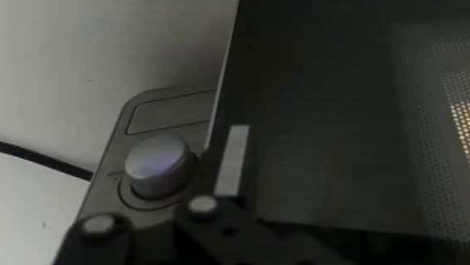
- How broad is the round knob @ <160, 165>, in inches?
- To grasp the round knob @ <160, 165>, the gripper must open about 1.2 inches.
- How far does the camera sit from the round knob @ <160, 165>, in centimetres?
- In camera coordinates, the round knob @ <160, 165> has a depth of 25.8 centimetres.
